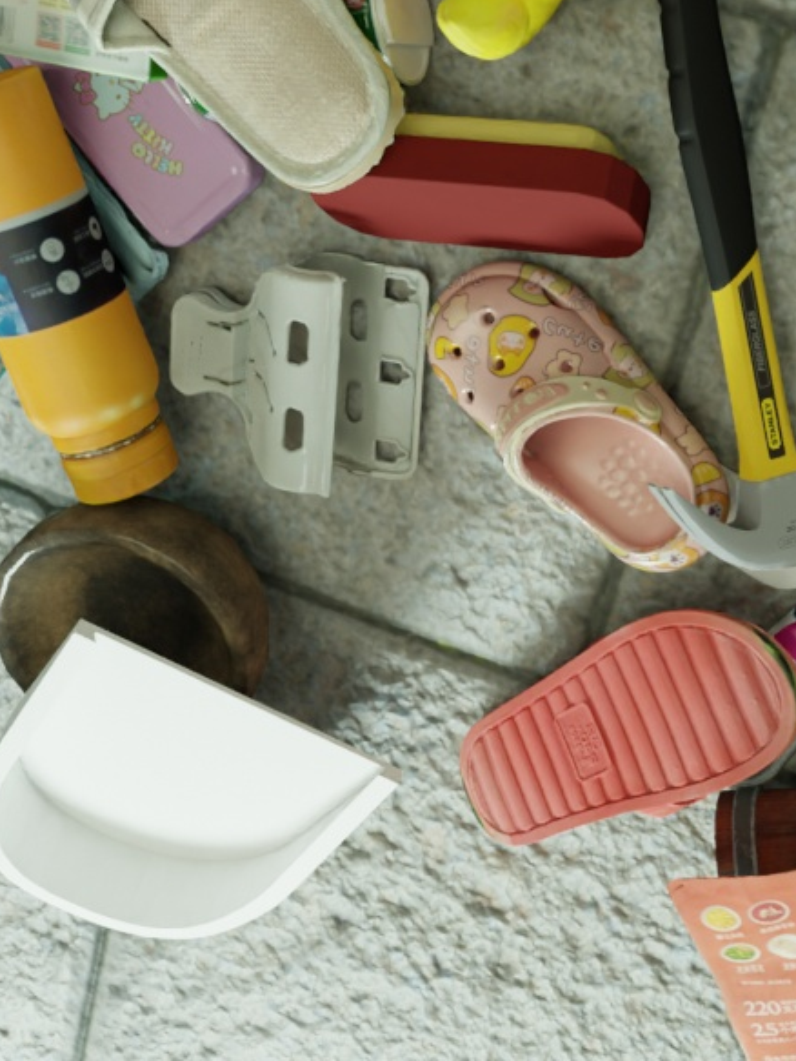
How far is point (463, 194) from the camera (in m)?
0.823
